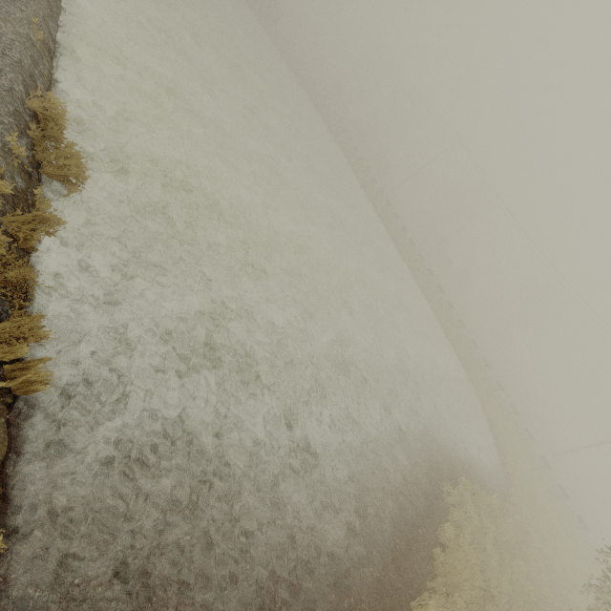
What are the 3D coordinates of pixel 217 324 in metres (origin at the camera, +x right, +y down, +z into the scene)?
(-1.99, 0.42, 6.90)

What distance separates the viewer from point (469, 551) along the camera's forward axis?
8305 mm

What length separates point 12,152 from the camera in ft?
15.2

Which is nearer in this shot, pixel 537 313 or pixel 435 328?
pixel 435 328

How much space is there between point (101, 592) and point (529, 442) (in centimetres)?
3180

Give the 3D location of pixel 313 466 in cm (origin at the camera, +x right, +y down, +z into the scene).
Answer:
(18, 350, 664)

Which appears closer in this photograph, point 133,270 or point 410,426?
point 133,270

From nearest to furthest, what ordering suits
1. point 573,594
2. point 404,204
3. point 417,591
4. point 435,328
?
1. point 417,591
2. point 573,594
3. point 435,328
4. point 404,204

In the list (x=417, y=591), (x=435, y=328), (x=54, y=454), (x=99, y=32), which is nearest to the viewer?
(x=54, y=454)

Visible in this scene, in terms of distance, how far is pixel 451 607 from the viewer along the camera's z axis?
7191 mm

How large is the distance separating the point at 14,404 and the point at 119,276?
2758 millimetres

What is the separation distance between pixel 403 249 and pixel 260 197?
68.7ft

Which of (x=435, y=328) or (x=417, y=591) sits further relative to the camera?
(x=435, y=328)

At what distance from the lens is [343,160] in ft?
112

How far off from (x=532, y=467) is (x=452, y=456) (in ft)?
46.3

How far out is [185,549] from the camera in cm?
409

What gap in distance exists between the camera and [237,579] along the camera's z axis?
14.3 feet

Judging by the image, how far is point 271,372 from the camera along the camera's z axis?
733cm

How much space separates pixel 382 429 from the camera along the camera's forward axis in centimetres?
966

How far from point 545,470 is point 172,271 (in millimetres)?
31851
